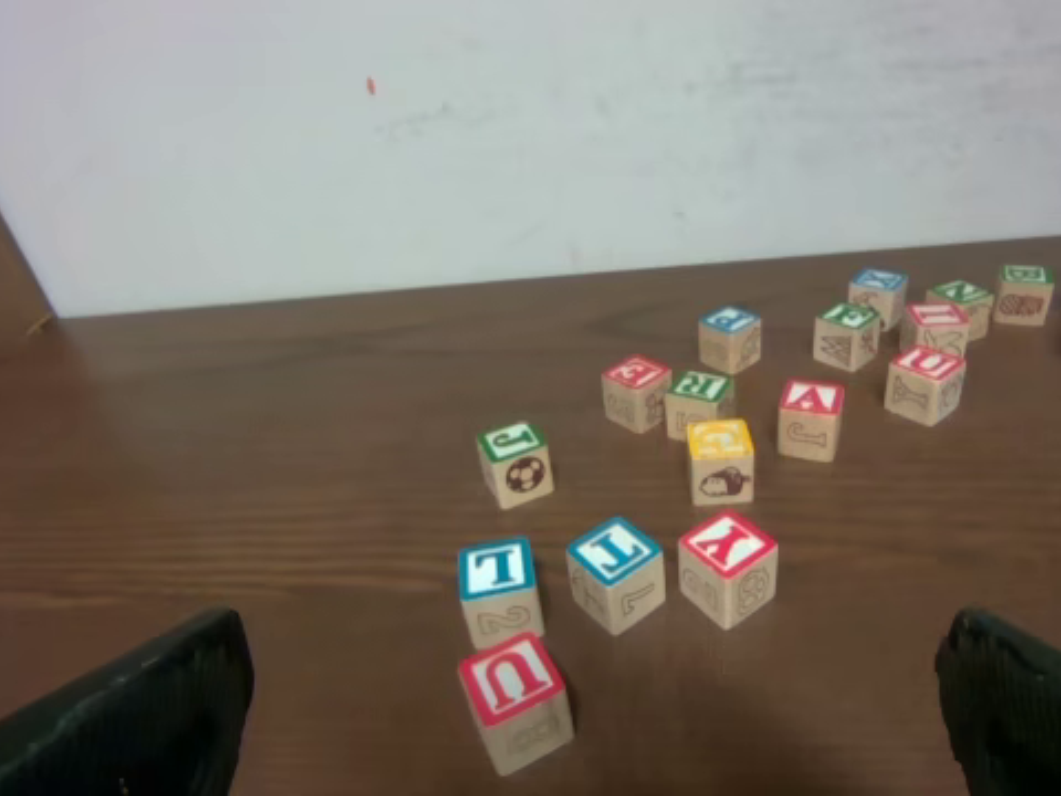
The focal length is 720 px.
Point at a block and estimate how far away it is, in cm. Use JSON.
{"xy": [728, 553], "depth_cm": 28.6}
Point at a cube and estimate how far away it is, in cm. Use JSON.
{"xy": [518, 697], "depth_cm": 24.1}
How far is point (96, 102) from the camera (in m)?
0.560
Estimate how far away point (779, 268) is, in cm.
58.2
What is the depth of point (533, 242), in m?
0.606
